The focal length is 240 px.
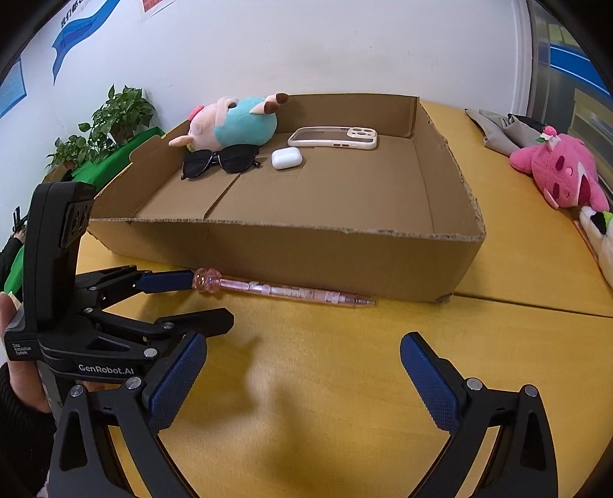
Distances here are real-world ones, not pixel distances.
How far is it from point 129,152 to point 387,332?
1289 millimetres

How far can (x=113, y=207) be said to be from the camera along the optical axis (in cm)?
26.6

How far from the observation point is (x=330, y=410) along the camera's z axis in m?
0.130

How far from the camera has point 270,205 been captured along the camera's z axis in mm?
258

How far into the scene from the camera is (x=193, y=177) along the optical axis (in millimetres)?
322

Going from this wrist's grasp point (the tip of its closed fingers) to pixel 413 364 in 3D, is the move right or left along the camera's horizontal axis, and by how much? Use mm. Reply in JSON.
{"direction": "right", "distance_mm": 47}

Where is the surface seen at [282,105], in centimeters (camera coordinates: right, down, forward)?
(-3.9, -28.9, 35.5)

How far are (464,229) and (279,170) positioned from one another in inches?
9.82

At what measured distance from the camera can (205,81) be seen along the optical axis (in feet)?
2.320

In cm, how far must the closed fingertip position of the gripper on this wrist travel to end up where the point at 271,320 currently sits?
5.4

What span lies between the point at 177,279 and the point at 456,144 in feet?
1.634

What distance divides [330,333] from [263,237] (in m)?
0.083

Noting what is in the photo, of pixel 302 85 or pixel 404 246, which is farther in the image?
pixel 302 85

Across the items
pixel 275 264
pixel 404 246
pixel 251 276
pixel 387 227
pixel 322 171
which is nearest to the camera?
pixel 404 246

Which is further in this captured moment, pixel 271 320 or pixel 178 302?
pixel 178 302

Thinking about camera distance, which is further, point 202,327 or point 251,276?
point 251,276

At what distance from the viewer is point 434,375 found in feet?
0.232

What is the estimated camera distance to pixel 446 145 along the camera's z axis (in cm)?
16.2

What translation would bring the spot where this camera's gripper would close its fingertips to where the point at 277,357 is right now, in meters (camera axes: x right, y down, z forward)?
(-0.019, 0.029, 0.028)

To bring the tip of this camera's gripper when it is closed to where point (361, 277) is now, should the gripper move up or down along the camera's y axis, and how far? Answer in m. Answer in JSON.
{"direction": "up", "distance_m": 0.028}

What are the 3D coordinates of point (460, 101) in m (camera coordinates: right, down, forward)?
(0.538, -0.559, 0.522)

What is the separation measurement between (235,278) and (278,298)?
1.65 inches

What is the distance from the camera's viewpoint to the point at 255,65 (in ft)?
2.065

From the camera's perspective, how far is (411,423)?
11.4 centimetres

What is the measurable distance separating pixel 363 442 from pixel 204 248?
0.175 m

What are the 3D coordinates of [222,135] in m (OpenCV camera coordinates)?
(-0.132, -0.211, 0.326)

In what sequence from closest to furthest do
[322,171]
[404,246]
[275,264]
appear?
1. [404,246]
2. [275,264]
3. [322,171]
